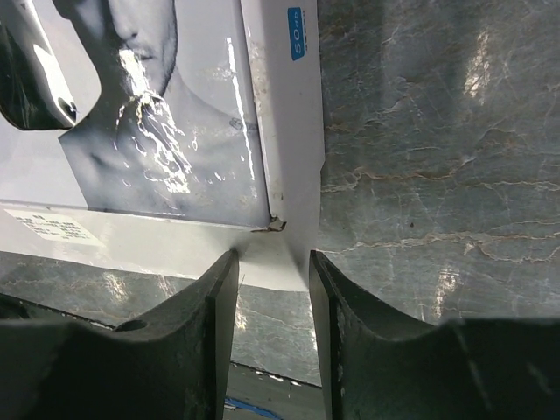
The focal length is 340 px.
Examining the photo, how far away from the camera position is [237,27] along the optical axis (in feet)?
0.301

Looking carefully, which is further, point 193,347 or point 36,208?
point 36,208

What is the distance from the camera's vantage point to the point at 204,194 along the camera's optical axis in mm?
125

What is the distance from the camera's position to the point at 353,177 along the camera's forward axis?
0.554ft

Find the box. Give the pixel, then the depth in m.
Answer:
(175, 131), 0.116 m

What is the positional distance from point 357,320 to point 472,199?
0.358 feet

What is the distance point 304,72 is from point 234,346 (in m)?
0.236

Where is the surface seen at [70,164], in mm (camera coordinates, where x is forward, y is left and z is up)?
(143, 87, 19)

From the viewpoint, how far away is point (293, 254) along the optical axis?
136 mm

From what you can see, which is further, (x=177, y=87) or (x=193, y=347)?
(x=177, y=87)

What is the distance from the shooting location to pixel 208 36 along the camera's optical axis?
0.314 feet

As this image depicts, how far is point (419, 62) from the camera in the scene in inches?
5.25

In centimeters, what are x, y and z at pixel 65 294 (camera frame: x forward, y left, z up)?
(35.9, 22.6, -8.9)

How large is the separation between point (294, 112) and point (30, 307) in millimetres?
453

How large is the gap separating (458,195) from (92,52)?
0.514 feet

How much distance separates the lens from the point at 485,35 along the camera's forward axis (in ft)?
0.399

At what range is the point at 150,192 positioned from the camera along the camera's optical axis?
13.4 cm

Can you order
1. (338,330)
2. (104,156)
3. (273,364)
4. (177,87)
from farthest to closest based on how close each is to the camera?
1. (273,364)
2. (104,156)
3. (177,87)
4. (338,330)
